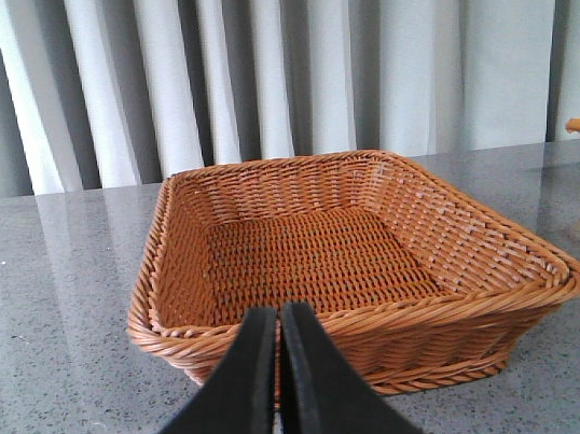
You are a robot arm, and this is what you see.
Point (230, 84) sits 73.6 cm from the camera.
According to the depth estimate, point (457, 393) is 29.7 cm from the camera.
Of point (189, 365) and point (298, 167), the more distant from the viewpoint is point (298, 167).
